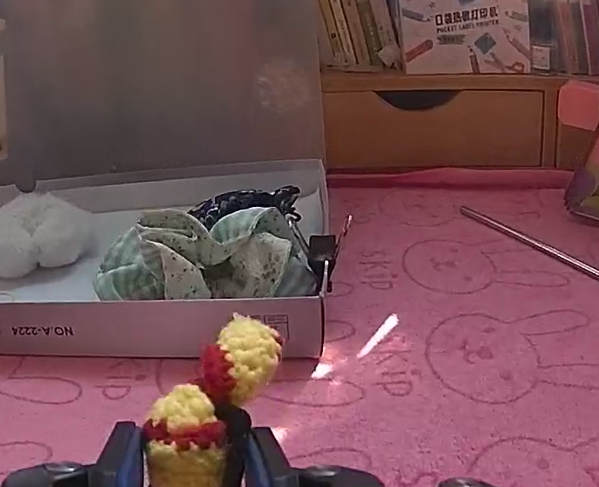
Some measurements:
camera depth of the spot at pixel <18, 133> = 539 millimetres
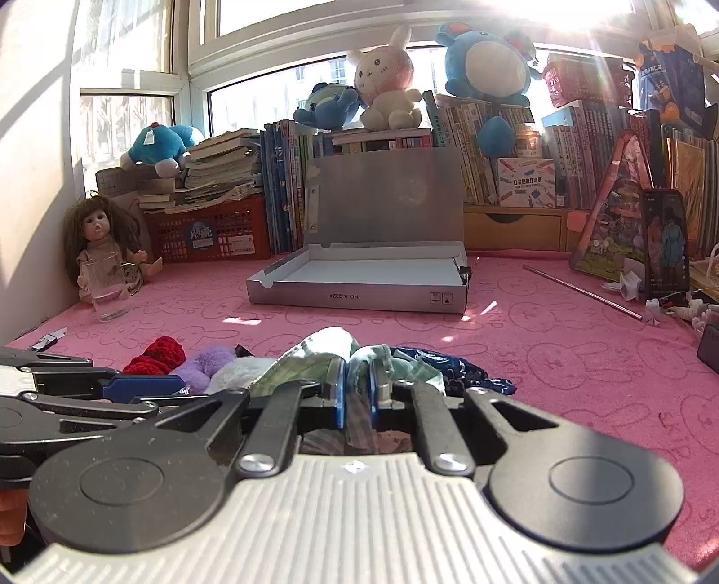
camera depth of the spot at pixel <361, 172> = 641 millimetres
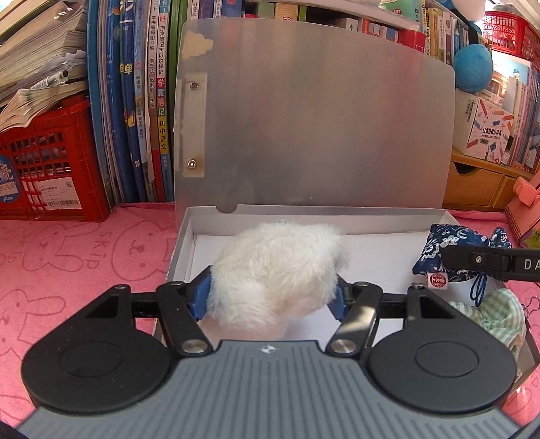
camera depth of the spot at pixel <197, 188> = 234 millimetres
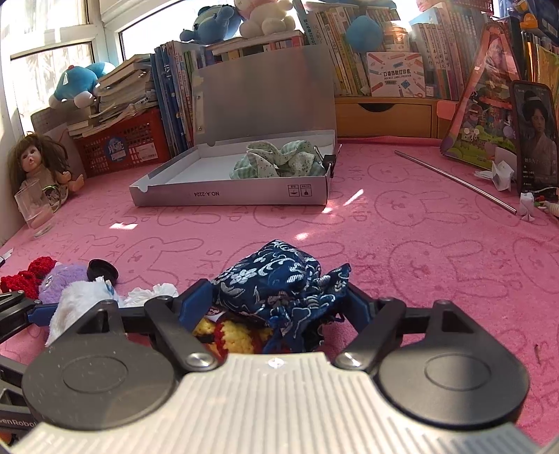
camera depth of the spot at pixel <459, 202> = 256 millimetres
